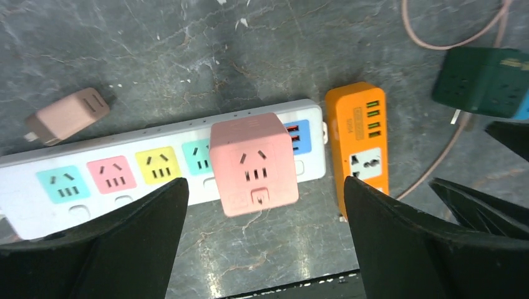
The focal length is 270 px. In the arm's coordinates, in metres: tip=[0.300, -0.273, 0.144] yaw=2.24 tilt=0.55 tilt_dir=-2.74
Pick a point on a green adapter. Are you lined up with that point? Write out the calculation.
Green adapter: at (481, 84)
Where the gripper would land: (256, 155)
Error right in the image ≈ 0.207 m
Error up in the image ≈ 0.041 m
Image right, in the arm's axes = (cos(yaw), sin(yaw)) = (cos(2.24), sin(2.24)) = (-0.620, 0.784)
Image up, in the arm's axes = (-sin(yaw), cos(yaw)) = (-0.784, -0.620)
Move = error right × image right + error up × image up = 0.207 × (-0.620, 0.784) + 0.041 × (-0.784, -0.620) = (-0.160, 0.137) m
New position = tip + move = (0.300, -0.273) + (-0.160, 0.137) = (0.140, -0.136) m
Distance to move = √((-0.160)² + 0.137²) = 0.211 m
Lined up (within 0.02 m)? 0.211 ≥ 0.02, so no
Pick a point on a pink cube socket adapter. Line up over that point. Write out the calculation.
Pink cube socket adapter: at (250, 140)
Where the gripper would land: (256, 155)
Error right in the image ≈ -0.004 m
Error up in the image ≈ 0.012 m
Image right, in the arm's axes = (cos(yaw), sin(yaw)) = (cos(2.24), sin(2.24)) = (-0.620, 0.784)
Image up, in the arm's axes = (-sin(yaw), cos(yaw)) = (-0.784, -0.620)
Move = error right × image right + error up × image up = -0.004 × (-0.620, 0.784) + 0.012 × (-0.784, -0.620) = (-0.007, -0.011) m
New position = tip + move = (0.300, -0.273) + (-0.007, -0.011) = (0.293, -0.284) m
Distance to move = √((-0.007)² + (-0.011)²) = 0.013 m
Already lined up (within 0.02 m)? 0.013 < 0.02, so yes
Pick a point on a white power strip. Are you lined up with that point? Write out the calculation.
White power strip: at (68, 182)
Where the gripper would land: (256, 155)
Error right in the image ≈ -0.161 m
Error up in the image ≈ -0.037 m
Image right, in the arm's axes = (cos(yaw), sin(yaw)) = (cos(2.24), sin(2.24)) = (-0.620, 0.784)
Image up, in the arm's axes = (-sin(yaw), cos(yaw)) = (-0.784, -0.620)
Move = error right × image right + error up × image up = -0.161 × (-0.620, 0.784) + (-0.037) × (-0.784, -0.620) = (0.129, -0.103) m
New position = tip + move = (0.300, -0.273) + (0.129, -0.103) = (0.429, -0.376) m
Distance to move = √(0.129² + (-0.103)²) = 0.165 m
Lined up (within 0.02 m)? 0.165 ≥ 0.02, so no
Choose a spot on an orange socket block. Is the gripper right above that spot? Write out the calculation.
Orange socket block: at (355, 101)
Where the gripper would land: (256, 155)
Error right in the image ≈ 0.100 m
Error up in the image ≈ 0.025 m
Image right, in the arm's axes = (cos(yaw), sin(yaw)) = (cos(2.24), sin(2.24)) = (-0.620, 0.784)
Image up, in the arm's axes = (-sin(yaw), cos(yaw)) = (-0.784, -0.620)
Move = error right × image right + error up × image up = 0.100 × (-0.620, 0.784) + 0.025 × (-0.784, -0.620) = (-0.082, 0.063) m
New position = tip + move = (0.300, -0.273) + (-0.082, 0.063) = (0.218, -0.210) m
Distance to move = √((-0.082)² + 0.063²) = 0.103 m
Lined up (within 0.02 m)? 0.103 ≥ 0.02, so no
